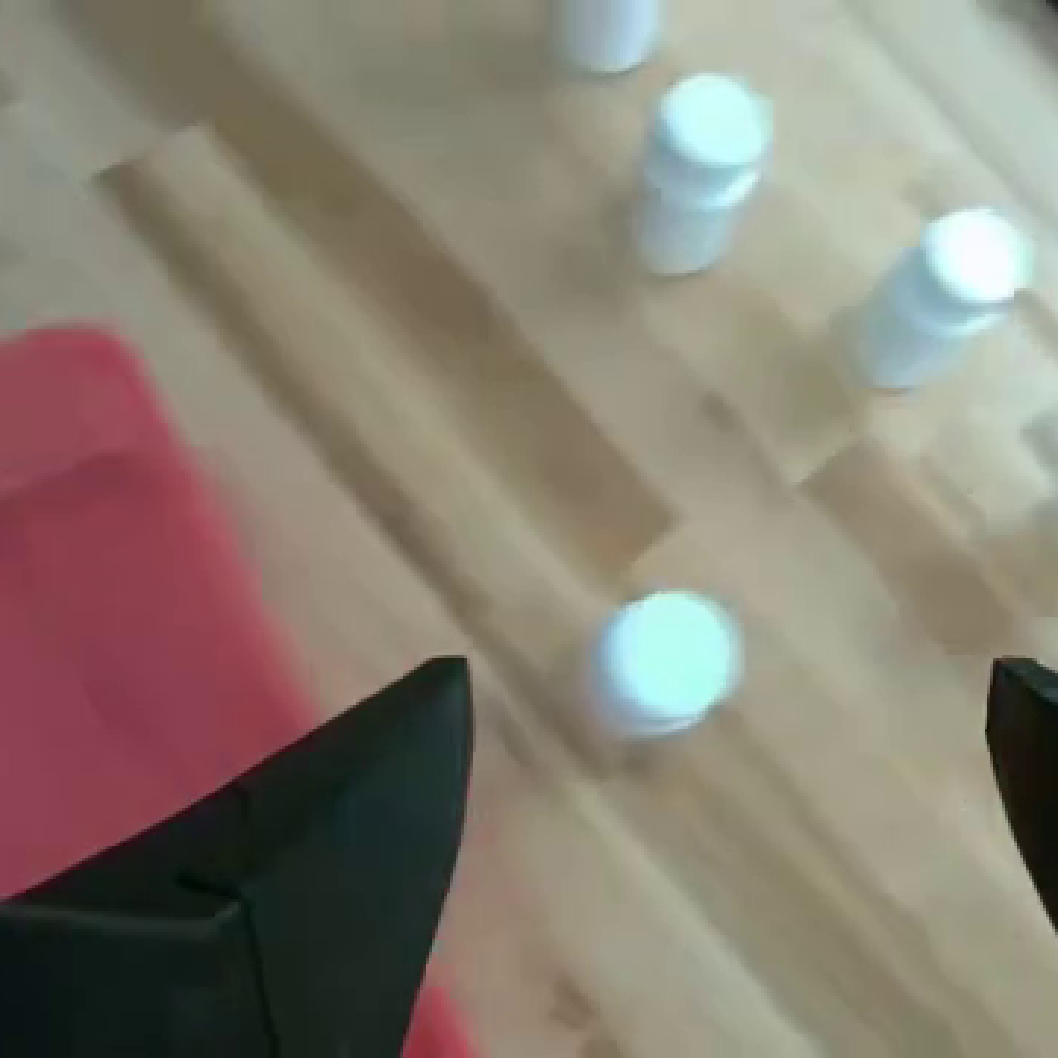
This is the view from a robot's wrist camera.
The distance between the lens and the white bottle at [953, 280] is 323 millimeters.
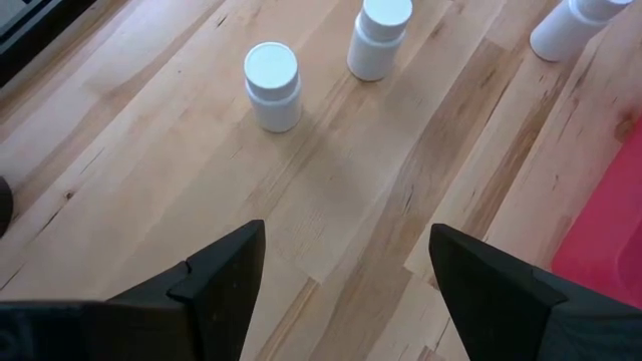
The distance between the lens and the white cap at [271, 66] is 213 millimeters.
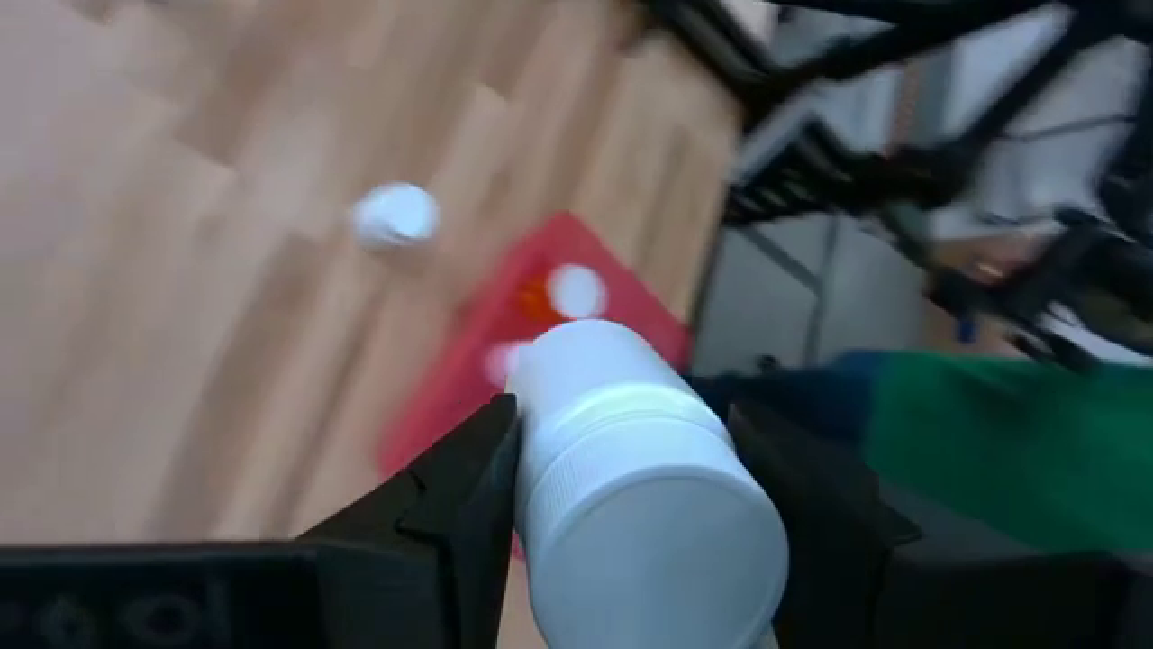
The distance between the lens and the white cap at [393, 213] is 385 millimeters.
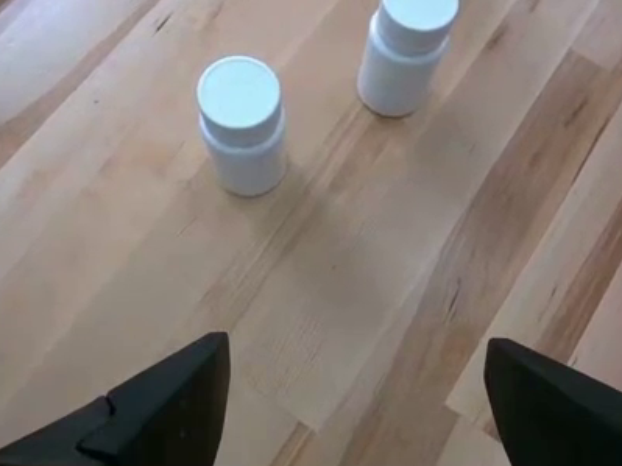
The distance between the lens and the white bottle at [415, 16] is 227 millimeters.
